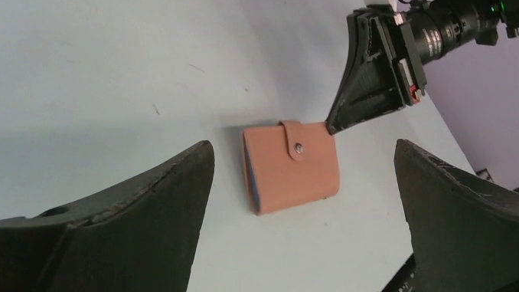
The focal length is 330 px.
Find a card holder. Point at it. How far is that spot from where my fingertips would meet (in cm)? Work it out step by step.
Where the fingertips would meet: at (303, 148), depth ≈ 14.9 cm
Card holder: at (290, 149), depth ≈ 31.0 cm
Forward = object depth − fingertip depth = 31.0 − 14.9 = 16.1 cm
Right of the fingertips ≈ -1.4 cm
Down from the fingertips ≈ 2.0 cm
Straight-line distance = √(forward² + right² + down²) = √(16.1² + (-1.4)² + 2.0²) = 16.3 cm
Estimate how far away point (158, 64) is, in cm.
28.5
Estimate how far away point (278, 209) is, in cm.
28.8
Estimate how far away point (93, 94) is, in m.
0.234
